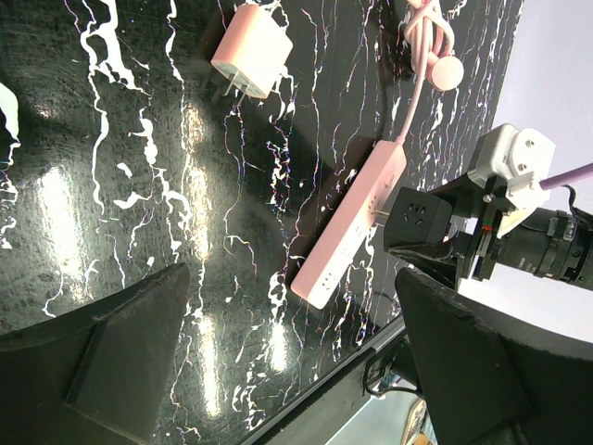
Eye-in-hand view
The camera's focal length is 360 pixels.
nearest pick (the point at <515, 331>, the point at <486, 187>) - the point at <515, 331>
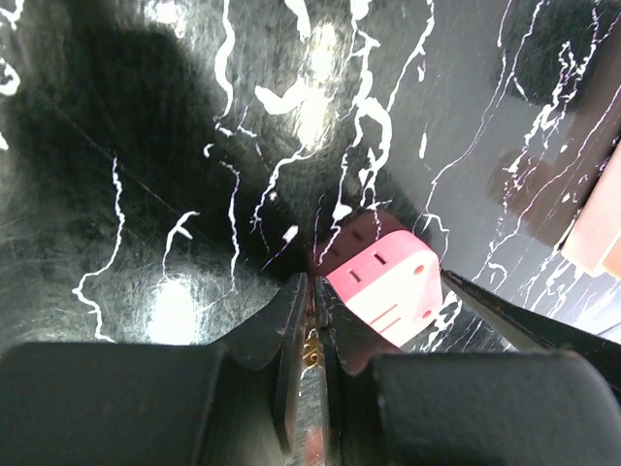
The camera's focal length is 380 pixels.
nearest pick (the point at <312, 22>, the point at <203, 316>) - the point at <312, 22>
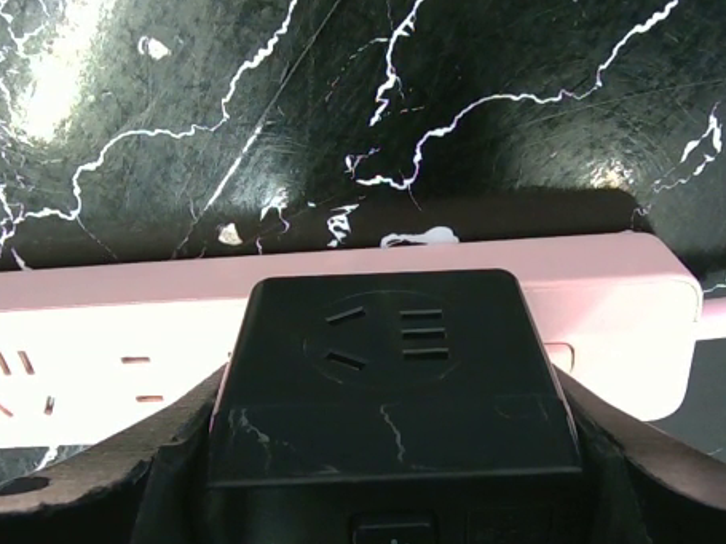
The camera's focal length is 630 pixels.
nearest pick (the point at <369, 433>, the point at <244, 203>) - the point at <369, 433>
